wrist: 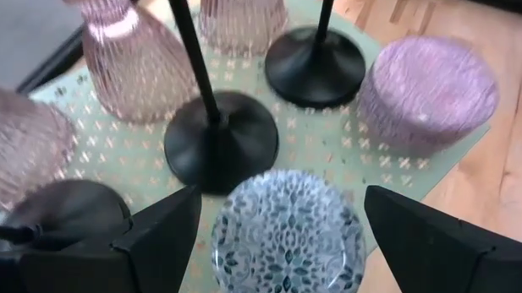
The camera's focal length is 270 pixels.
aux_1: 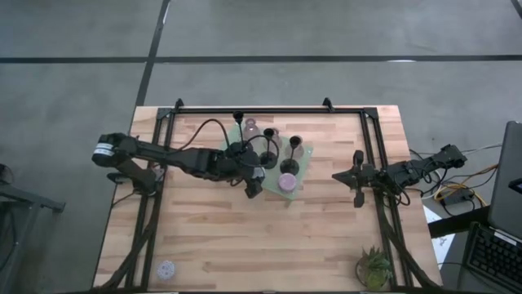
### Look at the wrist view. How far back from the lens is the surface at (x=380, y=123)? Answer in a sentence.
From the lens, the surface at (x=380, y=123) is about 14.8 centimeters away.

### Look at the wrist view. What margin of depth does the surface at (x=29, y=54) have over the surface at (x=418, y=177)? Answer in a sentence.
How much farther the surface at (x=29, y=54) is than the surface at (x=418, y=177) from the camera: 24.8 centimeters.

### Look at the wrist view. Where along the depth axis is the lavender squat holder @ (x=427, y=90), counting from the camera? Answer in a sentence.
The lavender squat holder @ (x=427, y=90) sits 13.9 centimeters from the camera.

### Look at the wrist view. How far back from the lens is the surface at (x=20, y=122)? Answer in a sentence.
The surface at (x=20, y=122) lies at roughly 14.8 centimeters from the camera.

